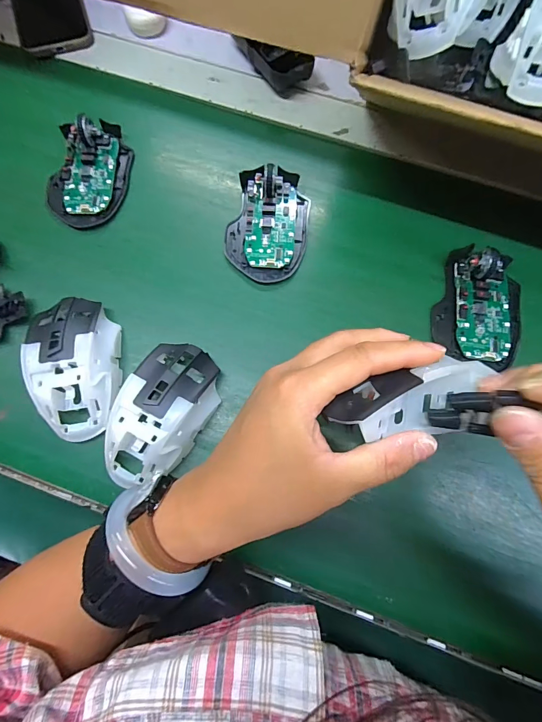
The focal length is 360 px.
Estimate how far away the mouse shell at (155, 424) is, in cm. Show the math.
Edges: (199, 347), (114, 483)
True size ≈ 12.2 cm
Size in the image = √((199 − 114)² + (483 − 347)²) = 160 px
Depth = focal length × true size ÷ size in the image = 360 × 12.2 ÷ 160 = 27.4 cm
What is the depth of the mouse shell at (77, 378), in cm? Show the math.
Edges: (71, 297), (71, 442)
True size ≈ 11.4 cm
Size in the image = 442 − 297 = 145 px
Depth = focal length × true size ÷ size in the image = 360 × 11.4 ÷ 145 = 28.3 cm
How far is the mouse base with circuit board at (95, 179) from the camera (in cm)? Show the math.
Edges: (103, 119), (78, 230)
True size ≈ 10.7 cm
Size in the image = √((103 − 78)² + (230 − 119)²) = 114 px
Depth = focal length × true size ÷ size in the image = 360 × 10.7 ÷ 114 = 33.8 cm
